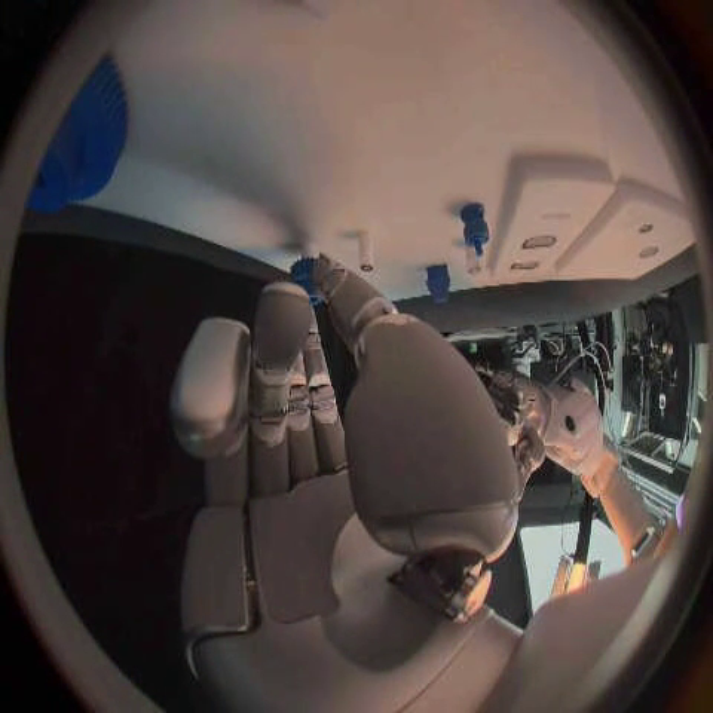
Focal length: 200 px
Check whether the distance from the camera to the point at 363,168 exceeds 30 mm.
Yes

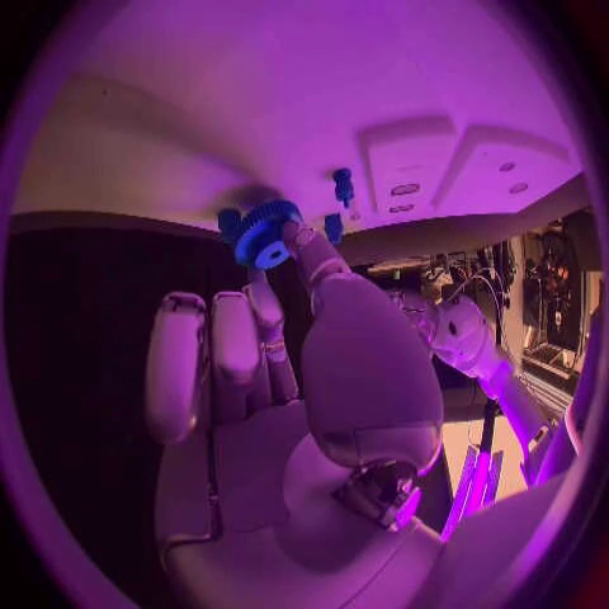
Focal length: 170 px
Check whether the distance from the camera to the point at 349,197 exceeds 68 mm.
Yes

